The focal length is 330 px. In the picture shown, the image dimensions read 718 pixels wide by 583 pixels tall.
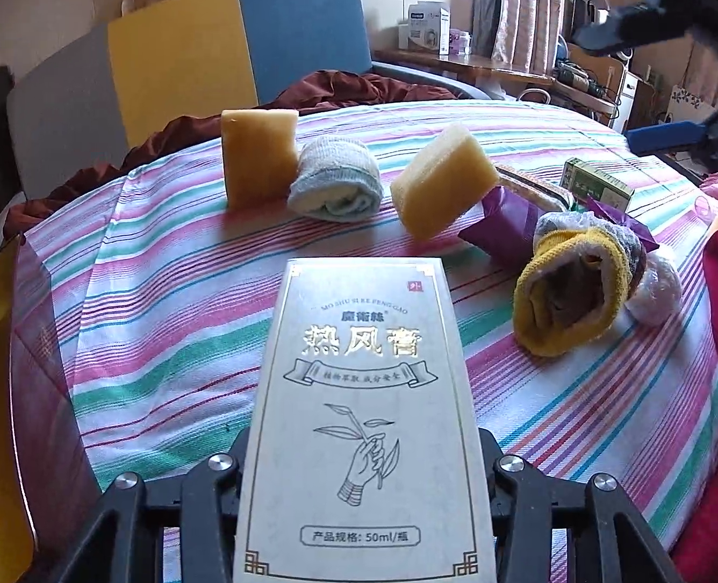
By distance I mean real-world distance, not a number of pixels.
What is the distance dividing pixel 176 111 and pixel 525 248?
913 mm

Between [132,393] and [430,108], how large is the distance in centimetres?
50.3

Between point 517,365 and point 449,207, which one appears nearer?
point 517,365

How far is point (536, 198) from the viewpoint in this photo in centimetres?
21.2

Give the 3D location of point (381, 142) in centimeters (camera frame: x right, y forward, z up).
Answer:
(2.4, 32.5, 15.8)

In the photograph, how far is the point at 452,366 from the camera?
7.9 cm

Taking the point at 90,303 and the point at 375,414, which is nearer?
the point at 375,414

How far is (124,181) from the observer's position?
0.311m

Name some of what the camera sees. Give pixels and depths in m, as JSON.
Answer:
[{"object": "striped cloth", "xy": [151, 281], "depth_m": 0.185}, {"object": "yellow-and-blue chair", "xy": [237, 45], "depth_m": 0.669}, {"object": "rolled white towel", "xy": [335, 185], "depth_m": 0.188}, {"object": "purple packet", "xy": [506, 222], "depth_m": 0.164}, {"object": "white carton", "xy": [364, 421], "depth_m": 0.070}]

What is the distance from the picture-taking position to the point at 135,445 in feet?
0.360

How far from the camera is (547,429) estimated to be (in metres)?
0.109

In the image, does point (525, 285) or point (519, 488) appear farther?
point (525, 285)

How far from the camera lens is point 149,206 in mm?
260

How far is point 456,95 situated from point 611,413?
762 mm

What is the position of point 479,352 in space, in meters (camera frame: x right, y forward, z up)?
(0.054, 0.140, -0.027)

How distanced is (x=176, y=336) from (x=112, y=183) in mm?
317

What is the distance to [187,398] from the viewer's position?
0.412ft

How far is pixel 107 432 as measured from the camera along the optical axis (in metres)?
0.112
